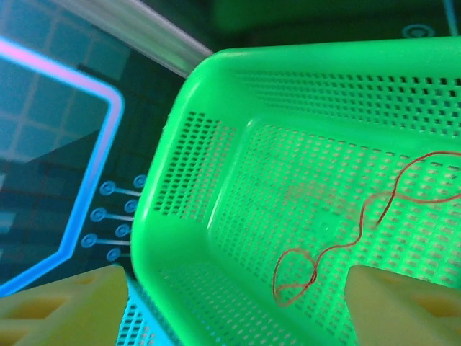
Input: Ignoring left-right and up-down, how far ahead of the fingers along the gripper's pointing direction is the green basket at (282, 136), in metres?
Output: 0.250
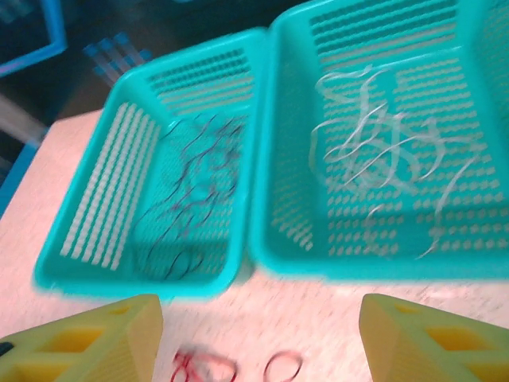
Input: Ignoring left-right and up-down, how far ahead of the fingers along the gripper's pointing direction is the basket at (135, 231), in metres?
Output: 0.316
